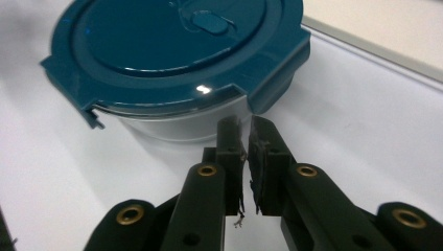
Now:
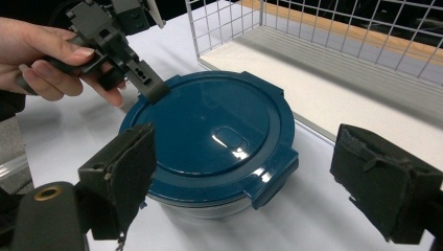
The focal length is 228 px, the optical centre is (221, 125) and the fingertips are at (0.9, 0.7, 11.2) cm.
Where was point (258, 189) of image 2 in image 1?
[256, 81]
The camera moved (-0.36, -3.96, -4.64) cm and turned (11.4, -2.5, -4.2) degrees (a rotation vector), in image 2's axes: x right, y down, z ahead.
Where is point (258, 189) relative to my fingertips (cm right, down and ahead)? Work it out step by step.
Same point in image 1: (256, 81)
Lens distortion: small
Without the rotation = (256, 81) rotated by (-11.4, 2.5, 4.2) degrees = (267, 130)
Parallax in y = 130 − 189 = -59 px
Pixels from centre = 130 − 125 = 5 px
Depth = (focal length × move down − pixels from centre × move ahead) ÷ parallax = (228 × (-3.96) − 5 × (-4.64)) ÷ (-59) = (-902.88 − (-23.2)) ÷ (-59) = -879.68 ÷ (-59) = 14.9 cm
Right of the camera = (x − centre x) × depth ÷ focal length = (258 − 221) × 14.9 ÷ 228 = 2.4 cm
Down from the camera = (y − centre y) × depth ÷ focal length = (189 − 125) × 14.9 ÷ 228 = 4.2 cm
From the fingertips = (right, down, depth) − fingertips = (2.4, 4.2, 14.9) − (0.9, 0.7, 11.2) = (1.5, 3.5, 3.7) cm
Would the fingertips close on that exact spot? no
